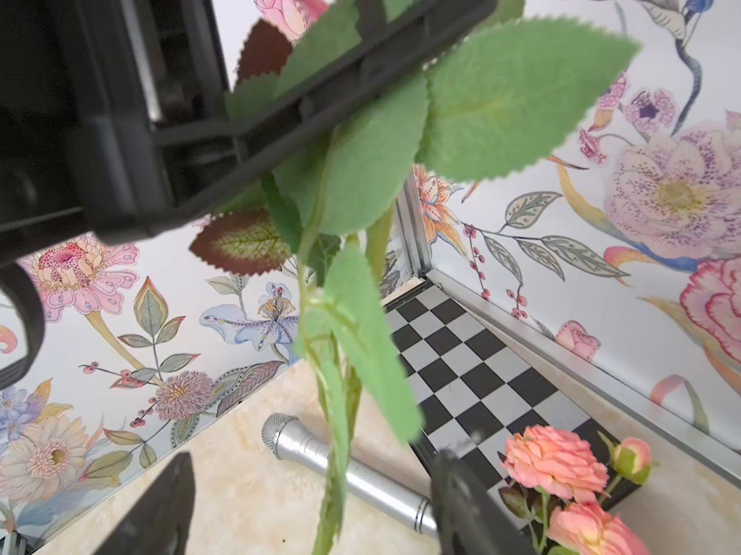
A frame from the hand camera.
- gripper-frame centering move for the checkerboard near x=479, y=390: Right by 18.8 centimetres / down by 23.9 centimetres.
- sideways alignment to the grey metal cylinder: Left by 2.7 centimetres.
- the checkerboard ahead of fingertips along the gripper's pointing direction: 27.5 centimetres.
